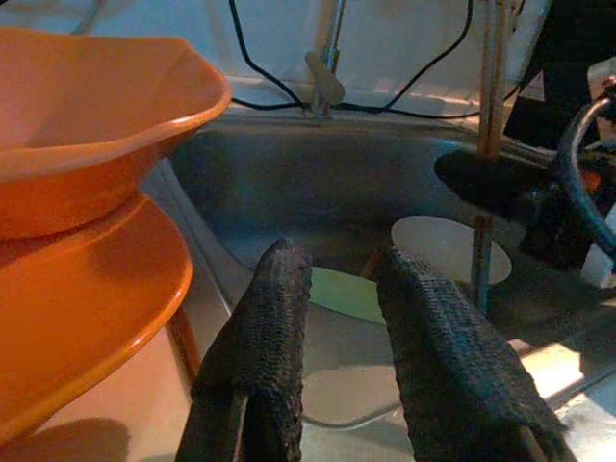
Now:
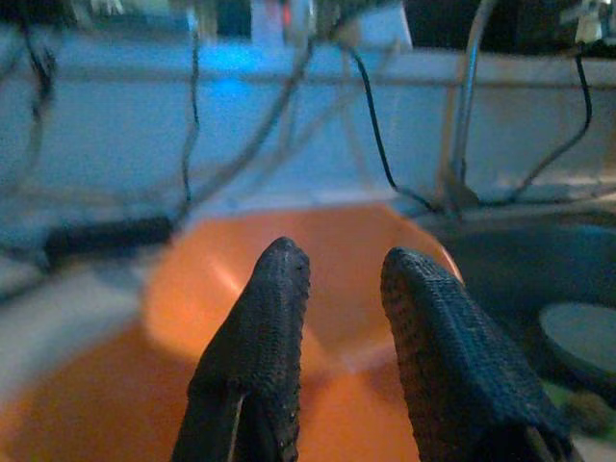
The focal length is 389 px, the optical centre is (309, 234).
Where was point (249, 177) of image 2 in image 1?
[55, 22]
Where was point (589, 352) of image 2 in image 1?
[428, 260]
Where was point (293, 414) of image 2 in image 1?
on the gripper
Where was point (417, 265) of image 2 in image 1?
on the gripper
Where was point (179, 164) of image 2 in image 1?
out of view
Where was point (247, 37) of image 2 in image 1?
out of view
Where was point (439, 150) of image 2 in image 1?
[313, 36]
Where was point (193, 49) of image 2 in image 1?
out of view
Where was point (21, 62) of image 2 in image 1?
out of view
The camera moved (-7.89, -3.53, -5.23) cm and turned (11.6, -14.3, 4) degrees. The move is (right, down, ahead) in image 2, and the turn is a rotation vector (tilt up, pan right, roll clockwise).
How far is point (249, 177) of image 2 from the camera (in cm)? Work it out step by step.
Match in image 1: (55, 22)
Lens distortion: small
With the camera's turn undone = (55, 22) rotated by (-11.6, 14.3, -4) degrees = (180, 144)
Disparity in x = 180 - 249 = -69 px
Pixels from centre = 180 - 309 = -129 px
Depth = (focal length * move right - pixels from centre * move ahead) / disparity = (389 * (-7.89) - (-129) * (-5.23)) / (-69) = (-3069.21 - 674.67) / (-69) = -3743.88 / (-69) = 54.3 cm
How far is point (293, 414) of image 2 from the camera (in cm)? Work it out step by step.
Match in image 1: it moves with the camera, so can't triangulate
Estimated depth ≈ 6.3 cm
